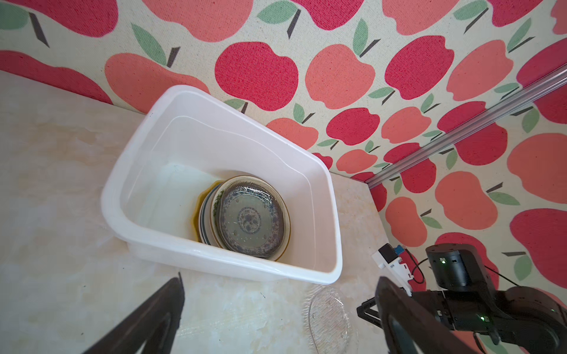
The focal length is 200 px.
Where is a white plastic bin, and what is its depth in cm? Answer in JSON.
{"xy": [183, 90], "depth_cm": 29.9}
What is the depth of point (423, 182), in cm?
77.4
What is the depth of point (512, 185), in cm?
58.6
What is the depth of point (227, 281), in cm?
38.0
